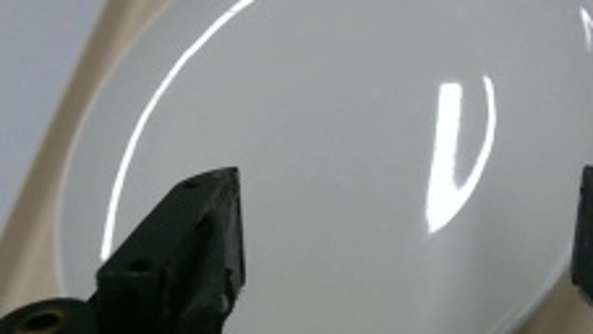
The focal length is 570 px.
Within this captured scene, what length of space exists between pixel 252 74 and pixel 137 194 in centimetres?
6.8

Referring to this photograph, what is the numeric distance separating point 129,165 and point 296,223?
0.290 feet

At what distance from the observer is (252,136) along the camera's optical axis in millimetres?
227

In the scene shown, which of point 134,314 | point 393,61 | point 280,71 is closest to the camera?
point 134,314

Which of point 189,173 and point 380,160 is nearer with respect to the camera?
point 380,160

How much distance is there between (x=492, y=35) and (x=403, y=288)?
0.098 metres

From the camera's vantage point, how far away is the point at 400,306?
0.546 ft

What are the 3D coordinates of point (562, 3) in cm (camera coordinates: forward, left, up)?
(18.5, -9.2, 5.6)

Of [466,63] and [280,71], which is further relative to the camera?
[280,71]

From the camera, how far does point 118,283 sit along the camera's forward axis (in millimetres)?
72

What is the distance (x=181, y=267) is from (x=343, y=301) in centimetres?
10.6

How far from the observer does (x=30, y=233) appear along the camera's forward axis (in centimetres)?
24.9

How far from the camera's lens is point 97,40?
286mm

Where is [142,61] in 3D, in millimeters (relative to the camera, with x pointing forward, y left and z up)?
(278, 71, 50)

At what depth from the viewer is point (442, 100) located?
7.68 inches

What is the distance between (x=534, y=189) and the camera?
16.5cm

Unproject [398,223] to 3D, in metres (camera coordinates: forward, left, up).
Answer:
(0.180, -0.033, -0.018)

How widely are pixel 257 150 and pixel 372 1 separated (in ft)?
0.258

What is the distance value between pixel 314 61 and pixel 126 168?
0.298ft

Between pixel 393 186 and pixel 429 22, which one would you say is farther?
pixel 429 22

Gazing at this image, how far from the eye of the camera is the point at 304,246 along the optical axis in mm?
191

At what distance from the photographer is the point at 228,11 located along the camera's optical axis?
0.271 m

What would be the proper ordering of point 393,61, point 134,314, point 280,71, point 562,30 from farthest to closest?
point 280,71, point 393,61, point 562,30, point 134,314
